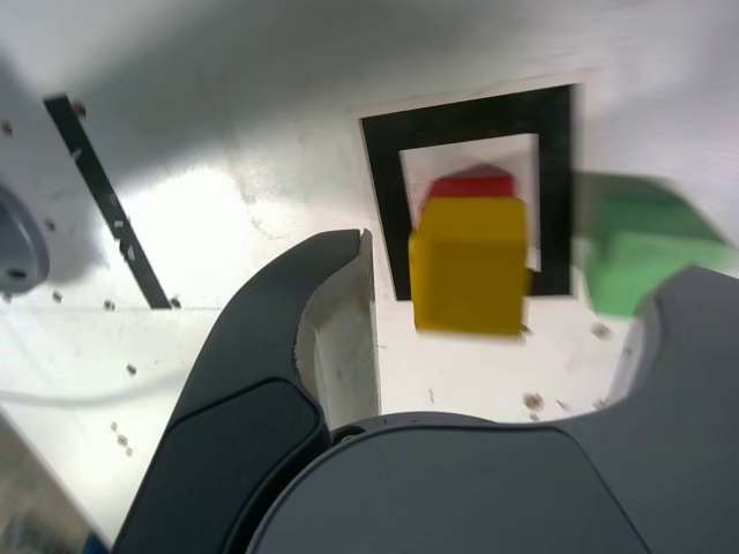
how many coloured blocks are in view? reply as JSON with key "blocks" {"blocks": 3}
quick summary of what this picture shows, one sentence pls A dark gripper is open over a white surface with a yellow block in front of a red one at a black square outline, and a green block off to the right.
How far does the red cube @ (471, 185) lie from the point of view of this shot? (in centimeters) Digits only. 21.3
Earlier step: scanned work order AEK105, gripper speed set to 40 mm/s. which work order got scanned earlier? AEK105
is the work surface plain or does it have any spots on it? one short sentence It has small dark spots scattered over it.
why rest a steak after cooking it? So it keeps more of its juices when cut
